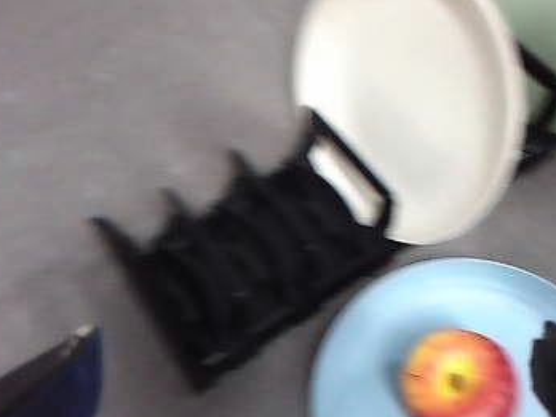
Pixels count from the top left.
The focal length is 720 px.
| the apple at (459,385) L/R of the gripper | Right |
| the white plate at (406,58) forward offset from fingertips along the gripper's pointing direction | 39.1 centimeters |
| hand lateral shift for the white plate at (406,58) | 6.0 centimeters to the right |
| approach-axis distance from the gripper tips to the apple at (459,385) | 25.5 centimeters |
